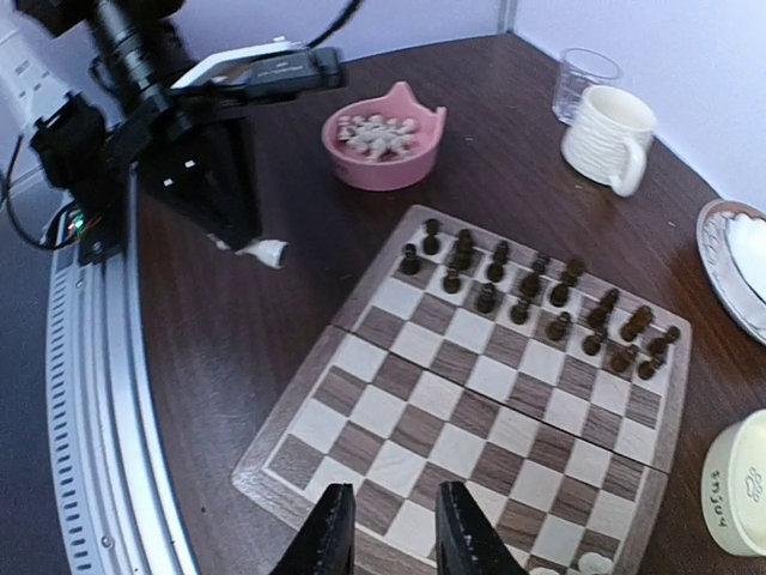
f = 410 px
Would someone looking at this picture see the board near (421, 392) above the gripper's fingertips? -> yes
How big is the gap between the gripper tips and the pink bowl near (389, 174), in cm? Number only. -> 35.3
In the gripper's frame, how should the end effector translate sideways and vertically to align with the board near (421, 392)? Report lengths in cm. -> right by 2.1 and down by 9.4
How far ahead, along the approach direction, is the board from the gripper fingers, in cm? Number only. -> 16.2
